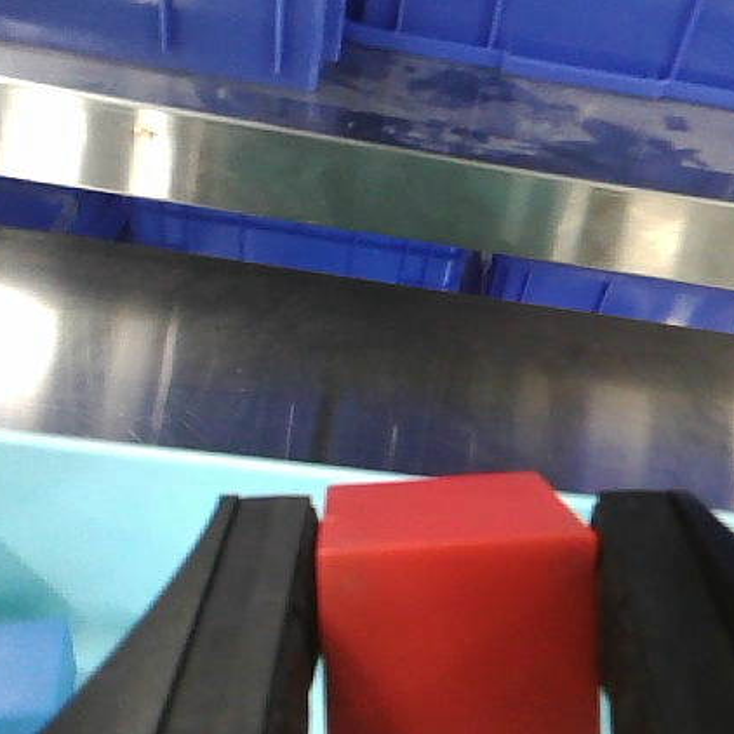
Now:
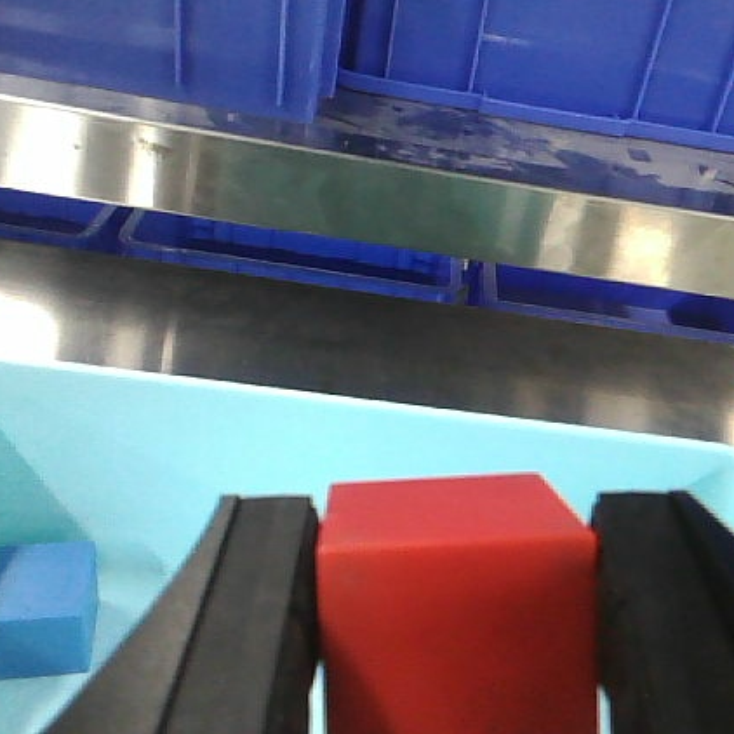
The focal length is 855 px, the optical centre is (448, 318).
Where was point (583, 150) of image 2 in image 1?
[614, 118]
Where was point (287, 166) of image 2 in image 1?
[285, 151]
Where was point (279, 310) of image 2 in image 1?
[278, 303]
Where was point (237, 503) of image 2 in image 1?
on the gripper
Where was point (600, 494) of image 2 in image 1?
on the gripper
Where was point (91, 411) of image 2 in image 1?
[57, 486]
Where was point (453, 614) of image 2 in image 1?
moved
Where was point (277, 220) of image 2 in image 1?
[275, 207]
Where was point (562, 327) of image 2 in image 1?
[584, 320]
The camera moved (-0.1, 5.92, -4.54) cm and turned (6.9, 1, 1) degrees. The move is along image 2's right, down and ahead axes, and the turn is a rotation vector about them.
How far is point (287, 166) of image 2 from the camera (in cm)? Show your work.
Same point in image 1: (285, 151)
Lens distortion: small
Corrected for the turn = (285, 151) rotated by (-6.9, -1, -1) degrees = (270, 258)
Shift in y = 258 − 166 = 92 px
Pixels from centre = 258 − 318 = -60 px
Depth = (focal length × move down − pixels from centre × move ahead) / shift = (855 × 5.92 − (-60) × (-4.54)) / 92 = (5061.6 − 272.4) / 92 = 4789.2 / 92 = 52.1 cm
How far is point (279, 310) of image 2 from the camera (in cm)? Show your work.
Same point in image 1: (278, 303)
Lens distortion: small
Corrected for the turn = (278, 303) rotated by (-6.9, -1, -1) degrees = (262, 410)
Shift in y = 410 − 310 = 100 px
Pixels from centre = 410 − 318 = 92 px
Depth = (focal length × move down − pixels from centre × move ahead) / shift = (855 × 5.92 − 92 × (-4.54)) / 100 = (5061.6 − (-417.68)) / 100 = 5479.28 / 100 = 54.8 cm
